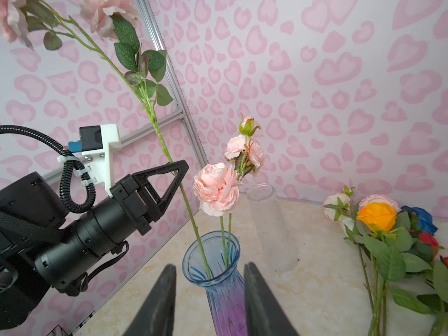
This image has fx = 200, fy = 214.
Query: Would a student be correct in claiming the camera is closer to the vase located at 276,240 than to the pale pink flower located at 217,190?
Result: no
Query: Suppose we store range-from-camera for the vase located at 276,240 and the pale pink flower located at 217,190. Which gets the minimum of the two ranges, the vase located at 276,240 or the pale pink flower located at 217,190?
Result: the pale pink flower
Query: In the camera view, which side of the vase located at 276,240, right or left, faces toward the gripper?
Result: left
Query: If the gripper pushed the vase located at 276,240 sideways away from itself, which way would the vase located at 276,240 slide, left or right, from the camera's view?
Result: right
